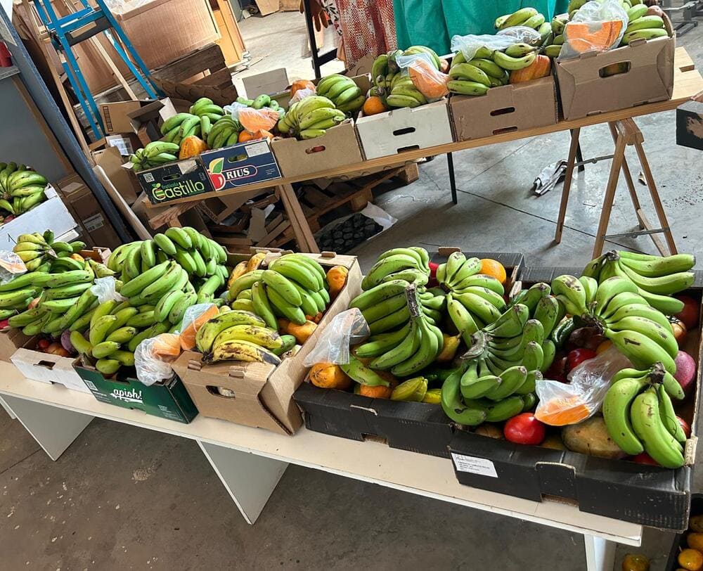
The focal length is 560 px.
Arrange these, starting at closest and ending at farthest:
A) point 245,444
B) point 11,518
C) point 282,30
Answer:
point 245,444, point 11,518, point 282,30

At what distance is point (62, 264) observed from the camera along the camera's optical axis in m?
2.52

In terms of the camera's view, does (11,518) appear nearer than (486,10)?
Yes

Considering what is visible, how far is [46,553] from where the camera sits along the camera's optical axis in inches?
105

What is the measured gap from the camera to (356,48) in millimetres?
4945

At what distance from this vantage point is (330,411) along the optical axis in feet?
5.60

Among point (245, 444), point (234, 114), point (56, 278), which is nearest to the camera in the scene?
point (245, 444)

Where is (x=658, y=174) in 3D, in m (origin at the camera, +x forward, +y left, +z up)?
(3.83, -2.08, 0.75)

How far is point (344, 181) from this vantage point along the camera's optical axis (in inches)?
177

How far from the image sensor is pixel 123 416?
2.17m

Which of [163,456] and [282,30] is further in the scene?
[282,30]

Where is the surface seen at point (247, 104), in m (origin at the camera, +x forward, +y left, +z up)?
(3.73, 0.69, 1.20)

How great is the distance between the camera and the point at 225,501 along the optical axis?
2.68 meters

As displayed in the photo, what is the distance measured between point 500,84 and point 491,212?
1362 mm

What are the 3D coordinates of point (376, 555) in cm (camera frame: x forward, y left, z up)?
(228, -10, -109)

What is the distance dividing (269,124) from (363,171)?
0.87m

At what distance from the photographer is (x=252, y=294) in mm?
1930

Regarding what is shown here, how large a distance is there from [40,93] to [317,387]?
333 centimetres

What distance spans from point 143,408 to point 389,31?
12.9 feet

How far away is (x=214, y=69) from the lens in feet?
16.5

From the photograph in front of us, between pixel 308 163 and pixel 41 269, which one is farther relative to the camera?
pixel 308 163

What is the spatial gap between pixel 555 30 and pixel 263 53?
710 cm

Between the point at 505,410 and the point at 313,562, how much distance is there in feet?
4.38
